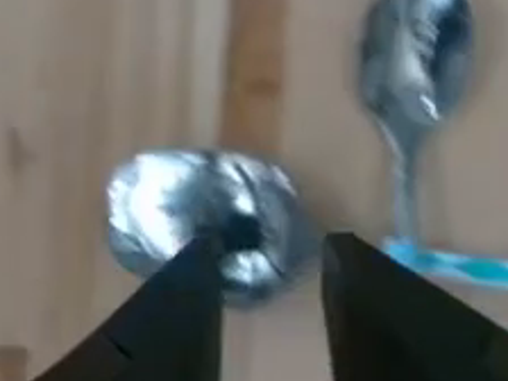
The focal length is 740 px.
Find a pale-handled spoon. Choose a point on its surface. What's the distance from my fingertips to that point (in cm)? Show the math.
Where the fingertips would meet: at (281, 271), depth ~ 11.0 cm
Pale-handled spoon: at (418, 37), depth ~ 18.5 cm
Forward = object depth - fingertip depth = 18.5 - 11.0 = 7.5 cm
Right of the fingertips ~ 4.2 cm
Down from the fingertips ~ -4.6 cm
Total distance = sqrt(forward**2 + right**2 + down**2) = sqrt(7.5**2 + 4.2**2 + (-4.6)**2) = 9.7 cm
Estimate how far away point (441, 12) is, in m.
0.183
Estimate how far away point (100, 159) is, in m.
0.184
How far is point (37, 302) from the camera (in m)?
0.184
